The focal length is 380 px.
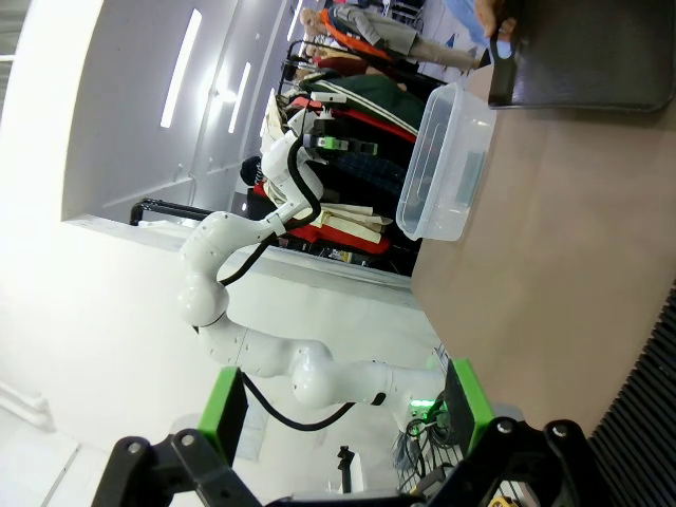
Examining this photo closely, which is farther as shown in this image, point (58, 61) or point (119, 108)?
point (119, 108)

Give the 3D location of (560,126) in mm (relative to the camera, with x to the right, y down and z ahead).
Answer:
(324, -199, 468)

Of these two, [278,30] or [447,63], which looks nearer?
[447,63]

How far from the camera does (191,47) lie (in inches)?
116.12

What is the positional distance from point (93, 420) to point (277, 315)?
179.5cm

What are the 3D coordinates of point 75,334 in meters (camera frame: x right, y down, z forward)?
(-1.719, 0.470, 2.053)

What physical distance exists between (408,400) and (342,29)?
3.23 m

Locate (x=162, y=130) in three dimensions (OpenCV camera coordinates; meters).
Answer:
(-1.555, -1.163, 2.988)

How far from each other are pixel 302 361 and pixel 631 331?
2.414ft

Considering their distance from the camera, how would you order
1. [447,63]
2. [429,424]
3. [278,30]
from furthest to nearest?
1. [278,30]
2. [447,63]
3. [429,424]

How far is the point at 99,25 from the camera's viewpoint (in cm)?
152.8

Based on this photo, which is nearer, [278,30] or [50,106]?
[50,106]

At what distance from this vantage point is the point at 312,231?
212.1 centimetres

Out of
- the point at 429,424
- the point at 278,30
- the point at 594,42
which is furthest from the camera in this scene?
the point at 278,30

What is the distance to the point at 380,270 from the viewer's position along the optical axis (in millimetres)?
2432

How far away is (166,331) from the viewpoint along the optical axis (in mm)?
2033

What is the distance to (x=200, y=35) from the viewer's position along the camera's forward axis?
302.3cm

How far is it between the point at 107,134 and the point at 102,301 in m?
1.09

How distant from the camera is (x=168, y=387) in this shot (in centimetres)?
215.1

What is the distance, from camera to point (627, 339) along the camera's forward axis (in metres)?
0.29

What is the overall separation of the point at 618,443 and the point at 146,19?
2948 mm

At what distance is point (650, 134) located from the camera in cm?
28.9

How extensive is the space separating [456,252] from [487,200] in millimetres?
137
